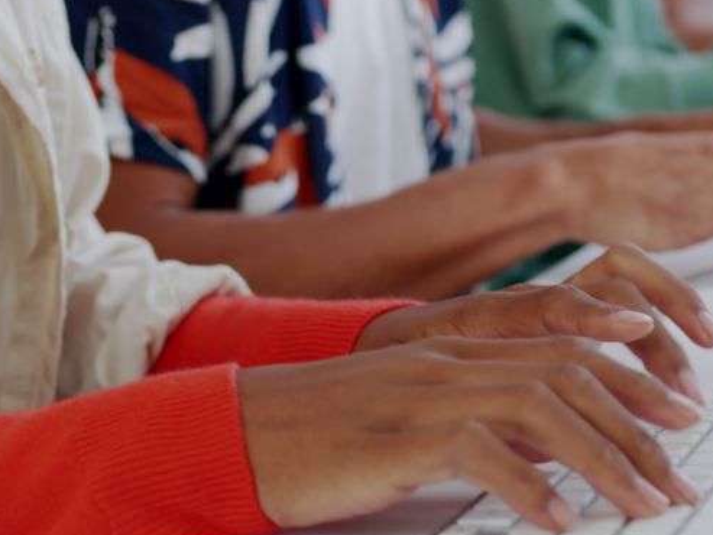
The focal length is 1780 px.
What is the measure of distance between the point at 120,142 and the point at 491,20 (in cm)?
86

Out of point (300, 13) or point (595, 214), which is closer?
point (595, 214)

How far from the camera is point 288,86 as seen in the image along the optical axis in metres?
1.23

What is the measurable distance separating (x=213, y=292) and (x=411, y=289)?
0.24m

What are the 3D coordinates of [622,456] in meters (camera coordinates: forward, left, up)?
(0.57, -0.08, -0.06)

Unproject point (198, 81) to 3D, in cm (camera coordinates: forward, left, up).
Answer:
(113, 10, 12)

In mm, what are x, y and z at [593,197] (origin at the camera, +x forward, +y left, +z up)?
(1023, -135, 40)

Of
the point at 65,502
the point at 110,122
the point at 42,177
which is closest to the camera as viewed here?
the point at 65,502

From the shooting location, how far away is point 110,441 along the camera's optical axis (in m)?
0.61

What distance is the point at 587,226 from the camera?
1.03 metres

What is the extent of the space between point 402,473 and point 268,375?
0.07 meters

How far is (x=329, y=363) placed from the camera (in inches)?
24.1

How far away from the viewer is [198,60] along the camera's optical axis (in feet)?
3.69

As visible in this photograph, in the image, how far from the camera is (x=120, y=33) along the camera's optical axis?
3.59 feet

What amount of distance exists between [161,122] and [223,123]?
0.25ft

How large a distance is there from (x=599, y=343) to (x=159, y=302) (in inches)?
11.0

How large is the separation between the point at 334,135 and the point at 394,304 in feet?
1.63

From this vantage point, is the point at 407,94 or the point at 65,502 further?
the point at 407,94

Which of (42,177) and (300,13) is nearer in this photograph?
(42,177)

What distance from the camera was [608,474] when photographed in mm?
562

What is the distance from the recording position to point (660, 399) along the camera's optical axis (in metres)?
0.62

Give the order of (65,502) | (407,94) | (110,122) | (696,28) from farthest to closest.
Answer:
(696,28) > (407,94) > (110,122) > (65,502)

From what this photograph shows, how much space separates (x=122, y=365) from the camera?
896mm
